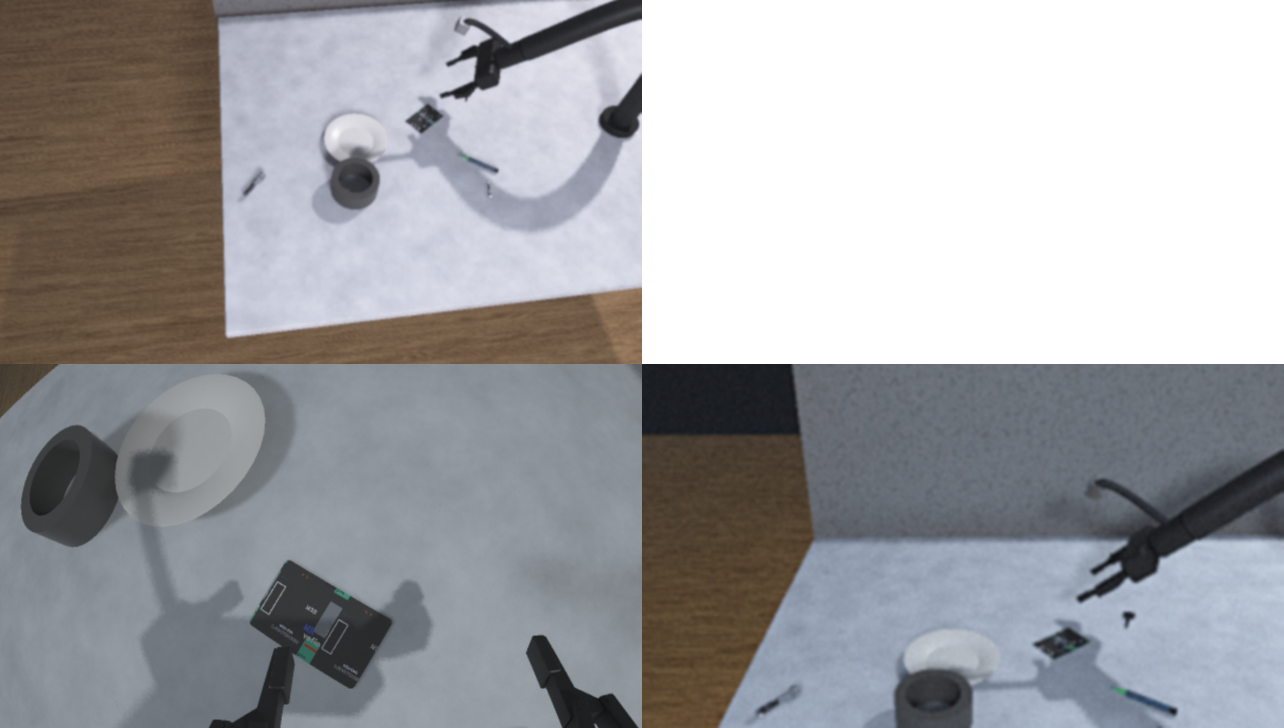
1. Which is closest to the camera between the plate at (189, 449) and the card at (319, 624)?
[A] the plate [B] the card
[B]
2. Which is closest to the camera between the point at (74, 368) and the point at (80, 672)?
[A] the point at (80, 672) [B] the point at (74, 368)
[A]
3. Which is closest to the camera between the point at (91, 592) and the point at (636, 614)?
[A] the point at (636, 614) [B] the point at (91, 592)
[A]
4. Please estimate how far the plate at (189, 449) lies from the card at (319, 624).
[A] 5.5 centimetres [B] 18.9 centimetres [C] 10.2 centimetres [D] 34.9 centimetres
[B]
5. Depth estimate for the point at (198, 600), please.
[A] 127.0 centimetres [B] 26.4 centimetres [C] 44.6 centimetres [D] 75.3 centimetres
[B]
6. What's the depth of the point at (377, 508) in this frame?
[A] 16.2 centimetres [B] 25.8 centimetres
[B]
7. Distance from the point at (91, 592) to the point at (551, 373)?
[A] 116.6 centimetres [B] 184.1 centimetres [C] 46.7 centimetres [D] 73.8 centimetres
[C]
